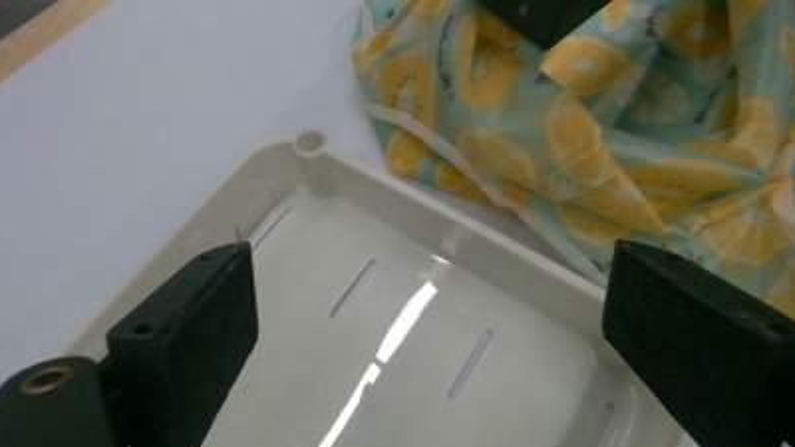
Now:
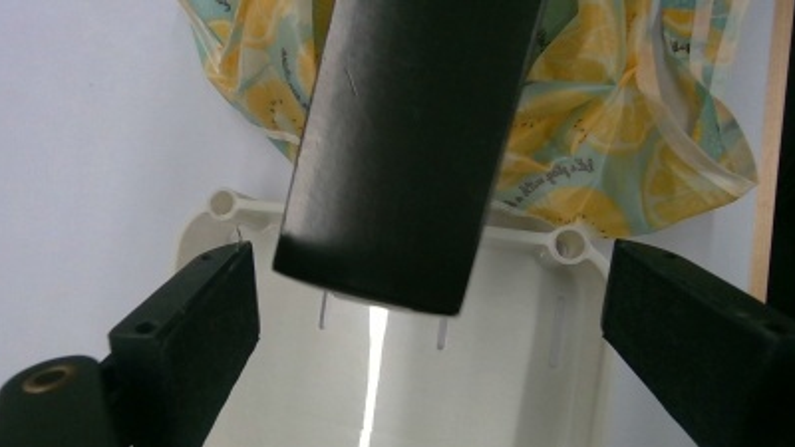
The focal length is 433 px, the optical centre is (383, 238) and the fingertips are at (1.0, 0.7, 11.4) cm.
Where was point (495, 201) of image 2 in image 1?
[583, 256]
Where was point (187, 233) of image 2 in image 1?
[256, 158]
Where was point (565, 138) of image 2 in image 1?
[686, 219]
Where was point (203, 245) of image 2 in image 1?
[261, 184]
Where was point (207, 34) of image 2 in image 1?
[370, 21]
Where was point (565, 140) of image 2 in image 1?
[685, 221]
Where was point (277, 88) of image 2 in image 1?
[418, 63]
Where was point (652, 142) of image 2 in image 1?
[784, 259]
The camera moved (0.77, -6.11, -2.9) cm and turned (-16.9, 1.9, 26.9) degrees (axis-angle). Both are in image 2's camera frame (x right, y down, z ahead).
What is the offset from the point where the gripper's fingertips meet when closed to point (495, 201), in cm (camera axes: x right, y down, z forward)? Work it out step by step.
Same point in image 1: (583, 256)
Lens distortion: small
Without the rotation = (583, 256) rotated by (16.9, -1.9, -26.9) degrees = (534, 36)
Parallax in y = 36 - 201 = -165 px
Pixels from centre = 36 - 238 = -202 px
Depth = (focal length * move down - pixels from centre * move ahead) / parallax = (433 * (-6.11) - (-202) * (-2.9)) / (-165) = (-2645.63 - 585.8) / (-165) = -3231.43 / (-165) = 19.6 cm
Right of the camera = (x - centre x) * depth / focal length = (495 - 383) * 19.6 / 433 = 5.1 cm
Down from the camera = (y - centre y) * depth / focal length = (201 - 238) * 19.6 / 433 = -1.7 cm
From the fingertips = (right, down, depth) - fingertips = (5.1, -1.7, 19.6) - (1.0, 0.7, 11.4) = (4.1, -2.4, 8.2) cm
Between the fingers? no
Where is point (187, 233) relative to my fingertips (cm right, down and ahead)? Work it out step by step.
Same point in image 1: (256, 158)
Lens distortion: small
Without the rotation = (256, 158) rotated by (16.9, -1.9, -26.9) degrees = (174, 97)
Parallax in y = 97 - 233 = -136 px
Pixels from centre = 97 - 238 = -141 px
Depth = (focal length * move down - pixels from centre * move ahead) / parallax = (433 * (-6.11) - (-141) * (-2.9)) / (-136) = (-2645.63 - 408.9) / (-136) = -3054.53 / (-136) = 22.5 cm
Right of the camera = (x - centre x) * depth / focal length = (187 - 383) * 22.5 / 433 = -10.2 cm
Down from the camera = (y - centre y) * depth / focal length = (233 - 238) * 22.5 / 433 = -0.3 cm
From the fingertips = (right, down, depth) - fingertips = (-10.2, -0.3, 22.5) - (1.0, 0.7, 11.4) = (-11.2, -1.0, 11.1) cm
Between the fingers? no
